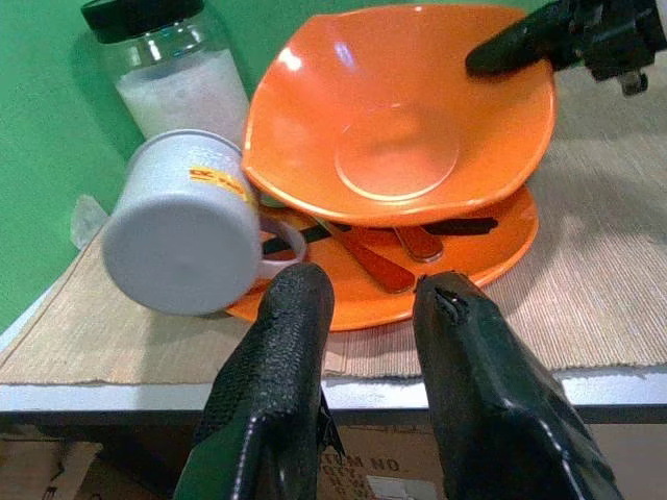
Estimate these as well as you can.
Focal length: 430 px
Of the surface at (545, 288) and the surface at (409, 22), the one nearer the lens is the surface at (545, 288).
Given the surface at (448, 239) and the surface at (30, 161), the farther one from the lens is the surface at (30, 161).
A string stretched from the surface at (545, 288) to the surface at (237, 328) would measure 175 millimetres.
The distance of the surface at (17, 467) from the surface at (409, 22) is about 532 millimetres.
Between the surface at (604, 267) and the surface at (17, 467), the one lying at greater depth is the surface at (17, 467).
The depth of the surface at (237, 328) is 254 millimetres.
